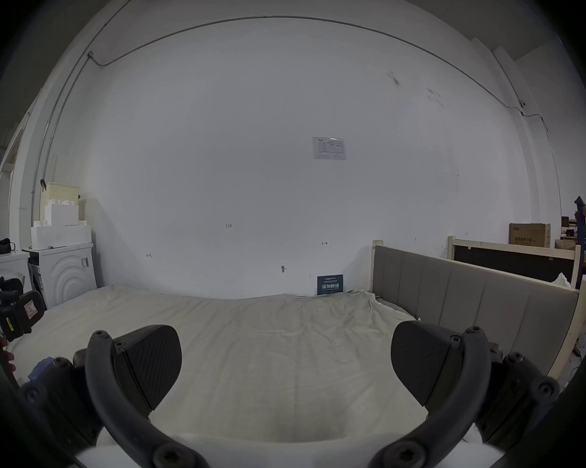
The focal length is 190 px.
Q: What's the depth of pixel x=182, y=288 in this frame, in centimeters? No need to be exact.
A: 115 cm
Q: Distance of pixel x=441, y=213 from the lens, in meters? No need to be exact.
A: 1.28 m
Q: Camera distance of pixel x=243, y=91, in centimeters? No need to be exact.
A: 112 cm
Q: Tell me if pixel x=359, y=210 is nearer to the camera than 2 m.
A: yes
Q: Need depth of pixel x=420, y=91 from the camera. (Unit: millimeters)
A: 1227 mm
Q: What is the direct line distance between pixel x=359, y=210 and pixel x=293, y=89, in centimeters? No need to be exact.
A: 102 cm
